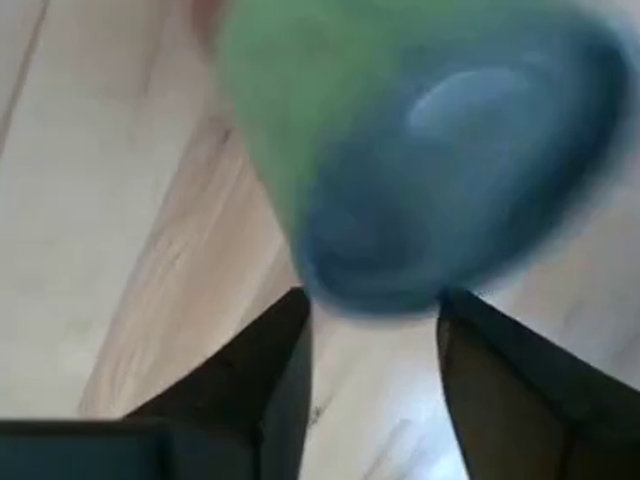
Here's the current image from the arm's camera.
Depth to pixel x=193, y=94, please.
A) 9.6 centimeters
B) 15.2 centimeters

B) 15.2 centimeters

Of pixel x=192, y=380 and pixel x=7, y=187, which has the smaller depth?
A) pixel x=7, y=187
B) pixel x=192, y=380

B) pixel x=192, y=380

How far is pixel x=456, y=320 from me, looking through this camera?
A) 14.8 centimeters
B) 9.5 centimeters

B) 9.5 centimeters

Find how much deeper pixel x=582, y=236 is than pixel x=512, y=467 in this image.
A) 35.5 centimeters
B) 19.2 centimeters
C) 65.6 centimeters

B) 19.2 centimeters

How far away from the viewer does pixel x=482, y=354 sit?
A) 14.6 centimeters
B) 8.4 centimeters

B) 8.4 centimeters

